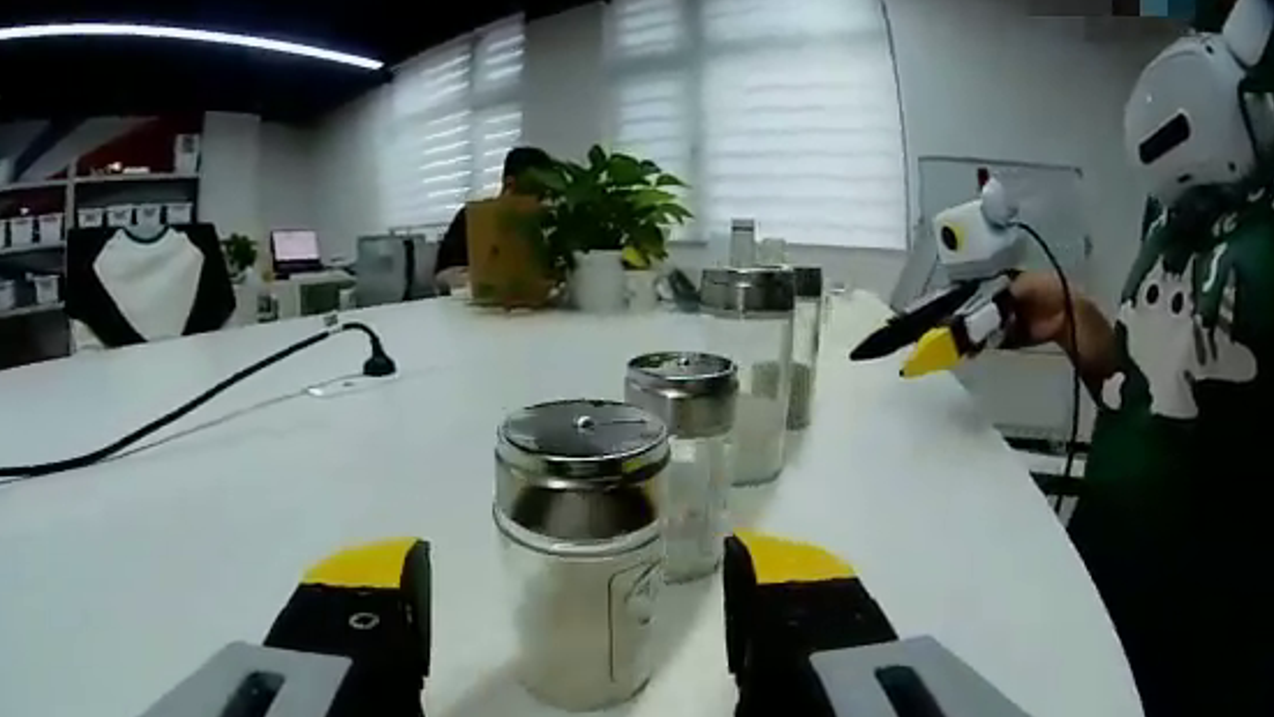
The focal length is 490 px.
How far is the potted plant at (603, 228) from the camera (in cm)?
105.5
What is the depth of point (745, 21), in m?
2.200
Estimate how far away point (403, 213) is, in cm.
384.9
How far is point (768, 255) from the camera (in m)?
1.159
